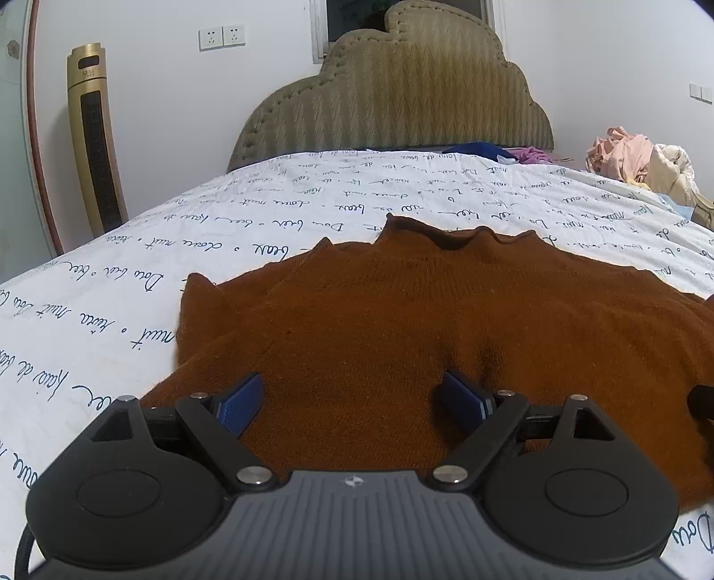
Let me know the depth of the olive padded headboard located at [402, 98]. In feet, please. Reply in plain English.
Looks like 4 feet.
What depth would a depth sensor at the camera report for the point at [469, 32]? In feet, please. Reply in plain English.
Close to 4 feet.
Compute the depth of the point at [478, 262] in camera coordinates. In feet, please. Reply in plain English.
That's 1 foot.
Out of the rust-brown knitted sweater located at [402, 321] and the point at [589, 110], which is closer in? Reply in plain English.
That's the rust-brown knitted sweater located at [402, 321].
Between the point at [483, 258] and the point at [468, 140], which is nearer the lens? Reply in plain English.
Should be the point at [483, 258].
How far away from the viewer does the point at [499, 142] sit? In feet, please. Reply in plain English.
The camera is 5 feet from the point at [499, 142].
Say whether the point at [176, 113] is located less than 1.3 feet from the camera that shot this.
no
